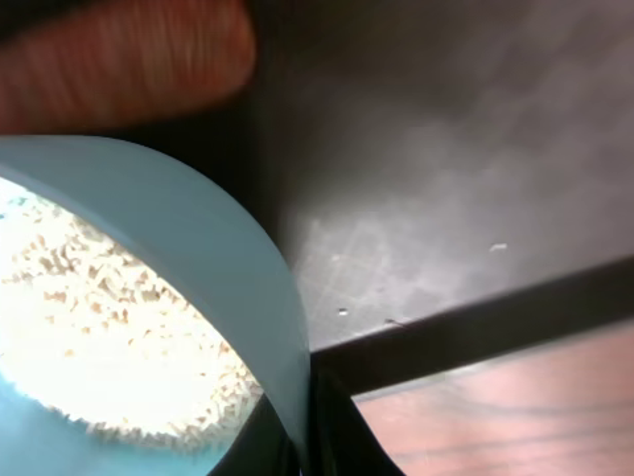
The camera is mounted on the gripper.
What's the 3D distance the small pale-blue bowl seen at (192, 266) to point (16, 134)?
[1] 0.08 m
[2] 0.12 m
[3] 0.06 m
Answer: 1
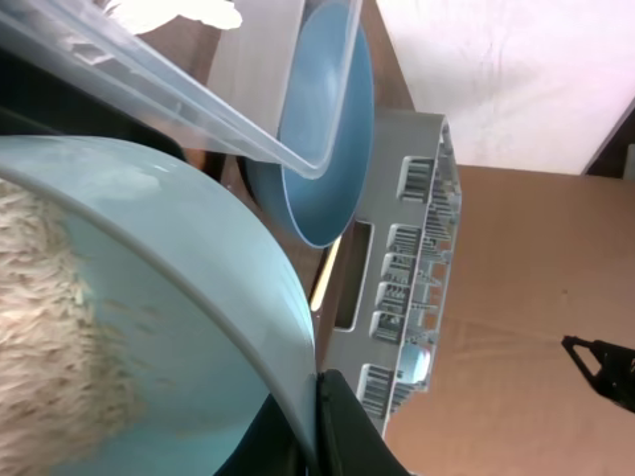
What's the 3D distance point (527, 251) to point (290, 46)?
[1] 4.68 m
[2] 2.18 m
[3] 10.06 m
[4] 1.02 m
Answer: 4
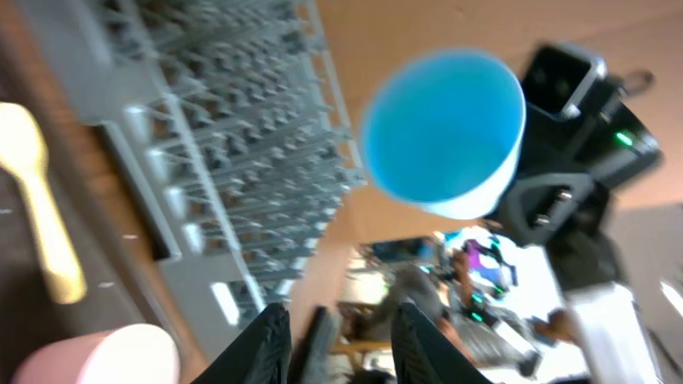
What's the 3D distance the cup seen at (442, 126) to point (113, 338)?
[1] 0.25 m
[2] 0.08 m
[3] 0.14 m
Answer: 1
